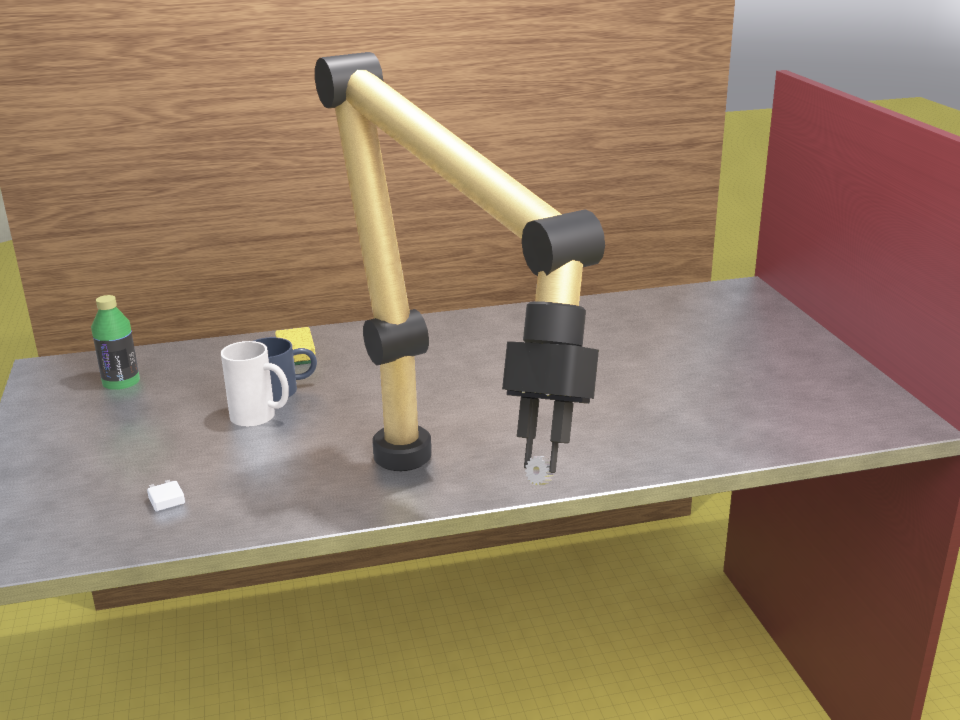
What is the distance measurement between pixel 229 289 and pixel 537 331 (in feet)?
3.758

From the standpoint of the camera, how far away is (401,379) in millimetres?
1451

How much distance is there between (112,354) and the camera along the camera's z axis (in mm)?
1711

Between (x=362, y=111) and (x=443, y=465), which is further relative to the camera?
(x=443, y=465)

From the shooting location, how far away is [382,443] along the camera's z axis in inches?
59.11

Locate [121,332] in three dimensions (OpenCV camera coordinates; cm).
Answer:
(-58.0, -4.4, 170.5)

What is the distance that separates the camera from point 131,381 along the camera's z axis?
5.729 ft

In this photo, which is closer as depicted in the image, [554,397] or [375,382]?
[554,397]

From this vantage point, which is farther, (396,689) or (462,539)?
(462,539)

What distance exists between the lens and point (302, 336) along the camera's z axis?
1.846 metres

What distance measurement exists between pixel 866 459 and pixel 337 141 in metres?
1.148

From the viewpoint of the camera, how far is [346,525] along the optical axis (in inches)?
54.46

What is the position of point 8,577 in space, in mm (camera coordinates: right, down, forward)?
(-580, 268, 1297)

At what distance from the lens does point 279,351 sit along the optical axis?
173.3 centimetres

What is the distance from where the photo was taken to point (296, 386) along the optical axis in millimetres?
1726

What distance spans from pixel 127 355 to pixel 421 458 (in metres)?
0.563

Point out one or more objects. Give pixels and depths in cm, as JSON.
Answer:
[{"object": "gear", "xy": [534, 470], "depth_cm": 117.6}, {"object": "mug", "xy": [250, 383], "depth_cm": 159.2}]

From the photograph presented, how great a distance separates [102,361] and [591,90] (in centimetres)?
109.0
